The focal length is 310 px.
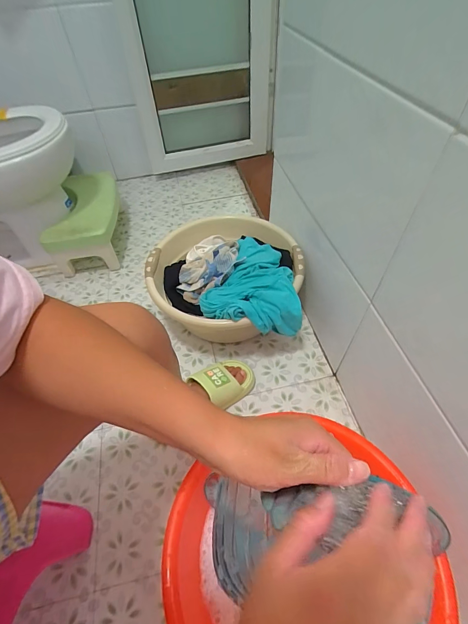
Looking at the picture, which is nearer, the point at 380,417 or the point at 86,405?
the point at 86,405

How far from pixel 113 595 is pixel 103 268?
92.9 centimetres

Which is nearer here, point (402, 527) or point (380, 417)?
point (402, 527)

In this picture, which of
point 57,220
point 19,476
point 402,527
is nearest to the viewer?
point 402,527

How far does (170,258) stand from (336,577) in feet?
3.01

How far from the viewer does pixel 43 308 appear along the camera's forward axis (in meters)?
0.27

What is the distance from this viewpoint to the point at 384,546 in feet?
0.60

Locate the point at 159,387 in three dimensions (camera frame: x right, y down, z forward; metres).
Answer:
(-0.061, 0.061, 0.252)

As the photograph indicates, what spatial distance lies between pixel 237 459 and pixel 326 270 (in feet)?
2.52

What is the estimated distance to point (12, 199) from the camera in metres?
1.04

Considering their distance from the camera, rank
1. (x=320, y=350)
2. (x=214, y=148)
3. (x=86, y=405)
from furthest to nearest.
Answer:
1. (x=214, y=148)
2. (x=320, y=350)
3. (x=86, y=405)

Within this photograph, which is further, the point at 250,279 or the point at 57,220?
the point at 57,220

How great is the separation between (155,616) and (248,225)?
91.7 cm

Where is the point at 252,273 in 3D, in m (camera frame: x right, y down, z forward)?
(0.047, -0.100, 0.801)

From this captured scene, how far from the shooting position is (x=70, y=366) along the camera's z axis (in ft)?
0.83

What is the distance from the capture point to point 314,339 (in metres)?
0.89

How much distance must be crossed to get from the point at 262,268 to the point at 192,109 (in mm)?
947

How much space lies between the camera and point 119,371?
0.829 ft

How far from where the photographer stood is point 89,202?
45.13 inches

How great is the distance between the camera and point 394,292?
533 millimetres

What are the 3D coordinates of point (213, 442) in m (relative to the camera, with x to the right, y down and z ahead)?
(-0.015, 0.097, 0.230)

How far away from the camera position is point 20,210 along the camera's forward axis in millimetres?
1078

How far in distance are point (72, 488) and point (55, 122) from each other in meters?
1.04
